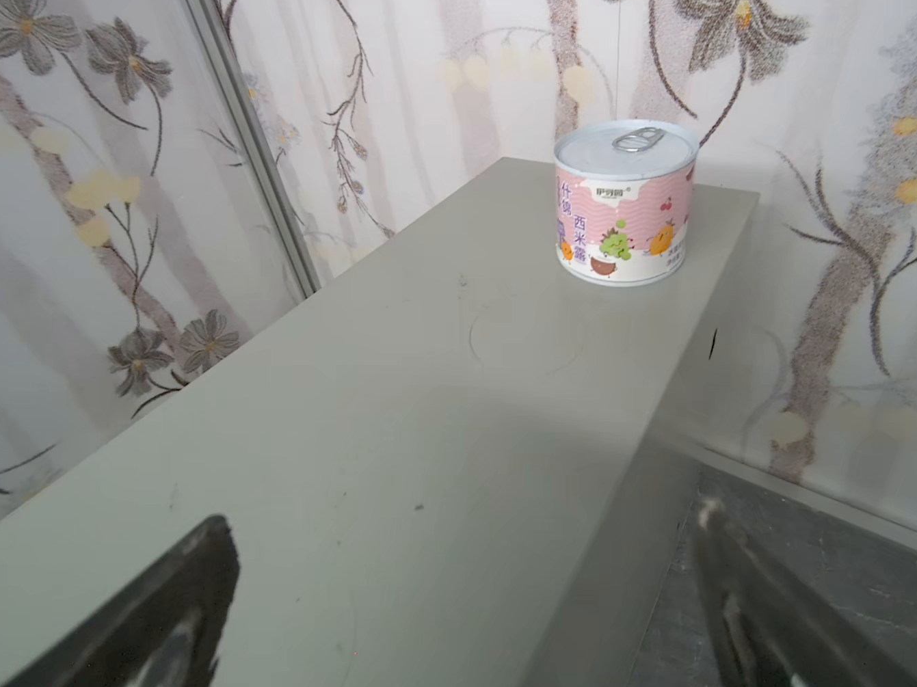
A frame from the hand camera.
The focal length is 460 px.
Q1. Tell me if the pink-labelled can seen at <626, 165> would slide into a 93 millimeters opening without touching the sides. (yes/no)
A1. yes

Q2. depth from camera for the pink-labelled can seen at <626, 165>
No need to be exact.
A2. Depth: 24 centimeters.

